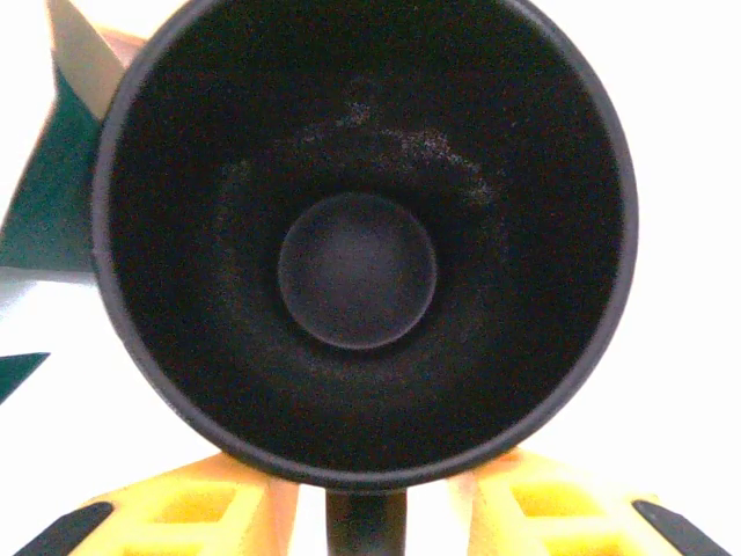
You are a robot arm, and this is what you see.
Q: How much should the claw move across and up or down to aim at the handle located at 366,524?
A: left 1 millimetre and down 5 millimetres
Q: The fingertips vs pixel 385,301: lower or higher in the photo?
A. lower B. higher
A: A
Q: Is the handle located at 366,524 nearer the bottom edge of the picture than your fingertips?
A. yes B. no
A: A
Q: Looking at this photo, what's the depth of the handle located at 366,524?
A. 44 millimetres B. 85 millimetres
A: B
